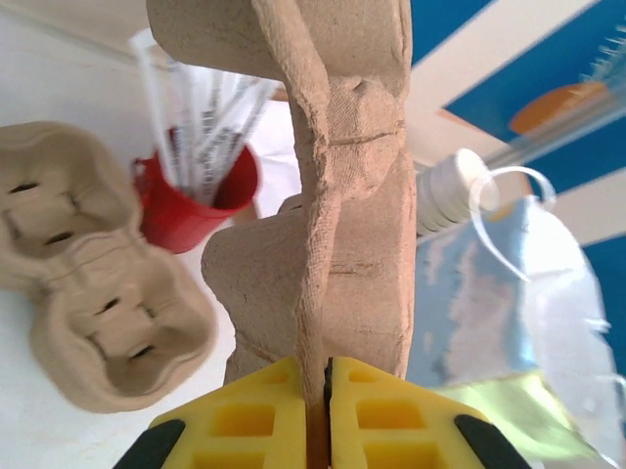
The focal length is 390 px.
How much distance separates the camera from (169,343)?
30.5 cm

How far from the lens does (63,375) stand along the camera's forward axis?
0.25 meters

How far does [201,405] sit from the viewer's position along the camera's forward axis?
0.221 feet

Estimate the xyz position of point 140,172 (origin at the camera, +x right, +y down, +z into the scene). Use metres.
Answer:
(-0.146, -0.052, 0.323)

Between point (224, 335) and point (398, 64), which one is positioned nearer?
point (398, 64)

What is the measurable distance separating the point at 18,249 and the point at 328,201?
0.849 feet

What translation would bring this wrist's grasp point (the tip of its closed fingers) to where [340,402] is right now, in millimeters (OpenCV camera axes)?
(3, -5, -25)

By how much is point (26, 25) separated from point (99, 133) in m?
0.13

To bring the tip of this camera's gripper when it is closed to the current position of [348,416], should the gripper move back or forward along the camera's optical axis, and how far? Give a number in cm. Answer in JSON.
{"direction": "back", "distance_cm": 3.0}

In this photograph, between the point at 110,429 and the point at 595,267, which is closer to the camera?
the point at 110,429

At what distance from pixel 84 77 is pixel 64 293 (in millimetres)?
279

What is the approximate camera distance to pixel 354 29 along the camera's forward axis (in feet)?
0.30

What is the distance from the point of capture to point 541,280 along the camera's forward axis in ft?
1.36

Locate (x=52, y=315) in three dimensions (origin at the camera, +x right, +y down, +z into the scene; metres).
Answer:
(-0.163, 0.051, 0.237)

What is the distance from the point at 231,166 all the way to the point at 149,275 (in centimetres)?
13.8

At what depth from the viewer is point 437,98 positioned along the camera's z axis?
2.113 ft

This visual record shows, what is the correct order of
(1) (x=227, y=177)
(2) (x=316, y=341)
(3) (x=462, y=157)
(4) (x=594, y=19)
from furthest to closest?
(4) (x=594, y=19)
(3) (x=462, y=157)
(1) (x=227, y=177)
(2) (x=316, y=341)

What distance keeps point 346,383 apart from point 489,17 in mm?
576

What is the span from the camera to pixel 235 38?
0.07 metres

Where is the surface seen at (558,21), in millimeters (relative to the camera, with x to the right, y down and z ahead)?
(340, -294, 527)

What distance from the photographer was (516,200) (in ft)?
1.21

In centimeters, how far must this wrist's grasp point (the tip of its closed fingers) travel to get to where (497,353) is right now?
23.3

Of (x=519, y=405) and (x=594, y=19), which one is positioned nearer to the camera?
(x=519, y=405)

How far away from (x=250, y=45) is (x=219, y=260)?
2.03 inches

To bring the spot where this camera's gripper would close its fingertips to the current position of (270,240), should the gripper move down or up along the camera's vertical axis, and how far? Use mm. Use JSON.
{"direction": "up", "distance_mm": 33}

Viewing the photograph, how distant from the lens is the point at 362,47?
0.311 ft

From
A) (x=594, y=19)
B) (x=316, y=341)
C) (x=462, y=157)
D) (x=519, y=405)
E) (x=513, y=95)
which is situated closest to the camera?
(x=316, y=341)
